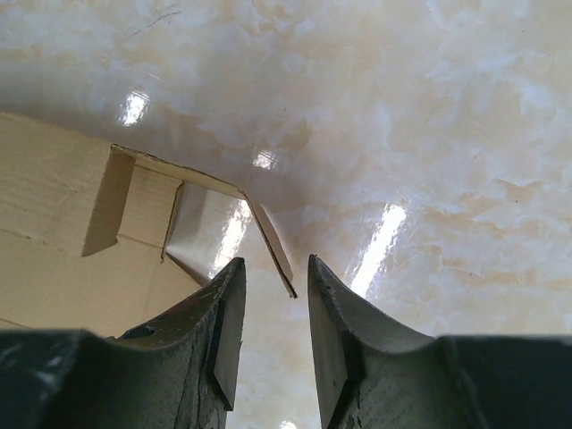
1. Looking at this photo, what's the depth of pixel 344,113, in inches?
Looking through the camera, pixel 344,113 is about 8.5 inches away.
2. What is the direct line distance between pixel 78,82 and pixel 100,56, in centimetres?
Measured point to point, pixel 78,82 and pixel 100,56 are 2.3 centimetres apart.
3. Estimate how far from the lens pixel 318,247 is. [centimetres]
Pixel 318,247 sits 23.0 centimetres from the camera.
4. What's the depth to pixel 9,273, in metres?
Looking through the camera, pixel 9,273 is about 0.252 metres away.
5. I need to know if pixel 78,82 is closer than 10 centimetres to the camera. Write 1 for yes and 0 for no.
0
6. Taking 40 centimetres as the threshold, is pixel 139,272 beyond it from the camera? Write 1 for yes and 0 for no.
0
